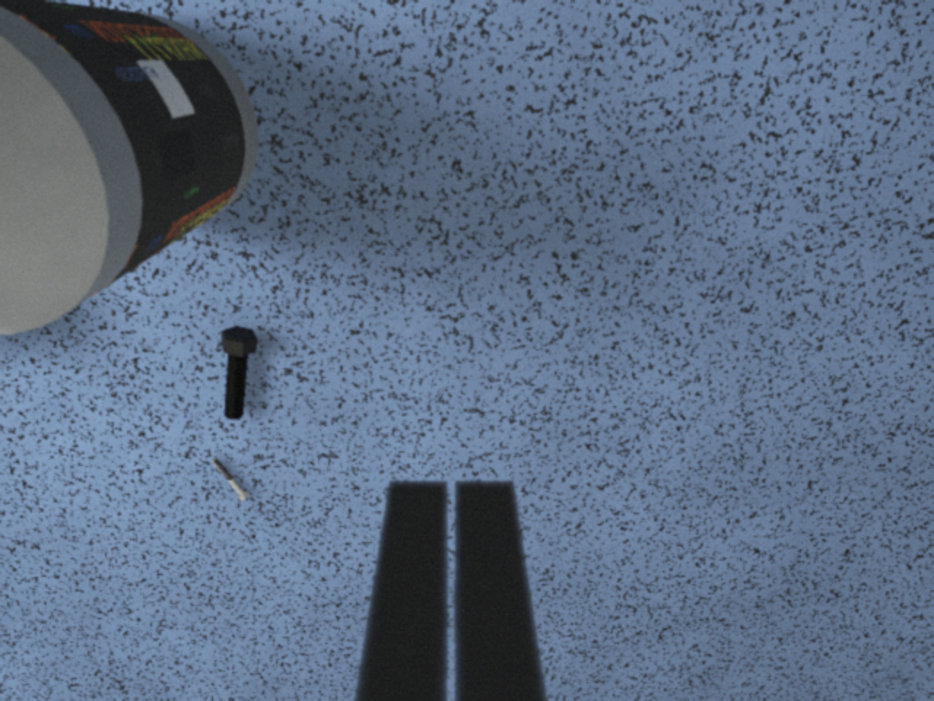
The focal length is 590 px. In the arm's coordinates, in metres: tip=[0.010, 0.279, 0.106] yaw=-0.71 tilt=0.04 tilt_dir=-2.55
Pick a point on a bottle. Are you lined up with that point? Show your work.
Bottle: at (107, 148)
Going straight down, the gripper lands at: (457, 218)
Offset right in the picture ~ -0.072 m
Offset up in the picture ~ 0.039 m
Picture right, in the arm's axes = (cos(yaw), sin(yaw)) = (cos(-0.71), sin(-0.71)) = (0.758, -0.652)
Picture up, in the arm's axes = (-sin(yaw), cos(yaw)) = (0.652, 0.758)
Move = offset right * picture right + offset up * picture up = -0.072 * (0.758, -0.652) + 0.039 * (0.652, 0.758) = (-0.029, 0.077) m
New position = tip + move = (0.010, 0.279) + (-0.029, 0.077) = (-0.019, 0.356) m
Length of the move = sqrt((-0.029)**2 + 0.077**2) = 0.082 m
Lined up (within 0.02 m)? 0.082 >= 0.02, so no
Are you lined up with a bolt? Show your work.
Bolt: at (237, 367)
Going straight down, the gripper lands at: (457, 218)
Offset right in the picture ~ -0.090 m
Offset up in the picture ~ -0.060 m
Picture right, in the arm's axes = (cos(yaw), sin(yaw)) = (cos(-0.71), sin(-0.71)) = (0.758, -0.652)
Picture up, in the arm's axes = (-sin(yaw), cos(yaw)) = (0.652, 0.758)
Move = offset right * picture right + offset up * picture up = -0.090 * (0.758, -0.652) + (-0.060) * (0.652, 0.758) = (-0.107, 0.013) m
New position = tip + move = (0.010, 0.279) + (-0.107, 0.013) = (-0.097, 0.292) m
Length of the move = sqrt((-0.107)**2 + 0.013**2) = 0.108 m
Lined up (within 0.02 m)? 0.108 >= 0.02, so no
